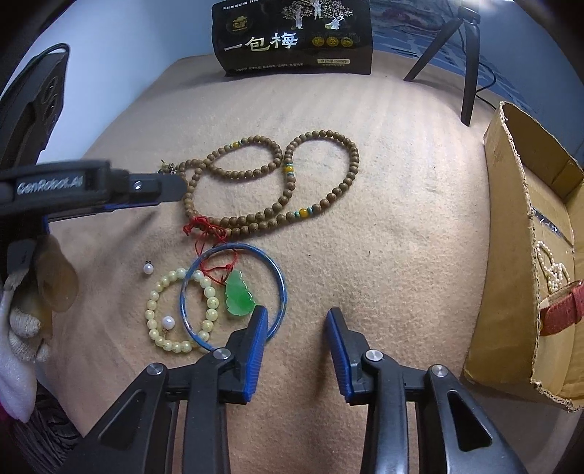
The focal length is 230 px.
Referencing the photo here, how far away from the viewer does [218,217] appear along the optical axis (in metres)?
0.162

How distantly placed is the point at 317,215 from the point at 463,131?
0.719 ft

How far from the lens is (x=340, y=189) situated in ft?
0.506

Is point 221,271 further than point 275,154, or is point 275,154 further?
point 275,154

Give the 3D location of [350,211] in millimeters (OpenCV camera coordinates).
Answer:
(39, -29, 149)

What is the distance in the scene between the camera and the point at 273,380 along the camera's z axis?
0.114m

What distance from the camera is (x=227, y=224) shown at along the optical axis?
154 mm

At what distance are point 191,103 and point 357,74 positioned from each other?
0.254m

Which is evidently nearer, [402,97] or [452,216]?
[452,216]

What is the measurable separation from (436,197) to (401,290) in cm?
8.3

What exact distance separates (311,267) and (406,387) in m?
0.090

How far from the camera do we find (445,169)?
0.511ft

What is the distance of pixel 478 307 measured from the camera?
0.110m

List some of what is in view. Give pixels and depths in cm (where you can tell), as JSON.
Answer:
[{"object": "black snack bag", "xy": [292, 37]}, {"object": "blue bangle", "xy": [283, 287]}, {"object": "green jade pendant", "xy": [239, 295], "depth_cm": 13.3}, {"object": "cream bead bracelet", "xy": [179, 310]}, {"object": "red strap", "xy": [565, 306]}, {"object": "long brown wooden bead necklace", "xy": [290, 185]}]

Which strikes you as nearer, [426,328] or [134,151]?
[426,328]

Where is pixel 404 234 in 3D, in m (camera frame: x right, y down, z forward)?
(0.074, -0.013, 0.138)

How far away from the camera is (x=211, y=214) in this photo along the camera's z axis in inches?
6.47

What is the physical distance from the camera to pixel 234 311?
0.425 ft
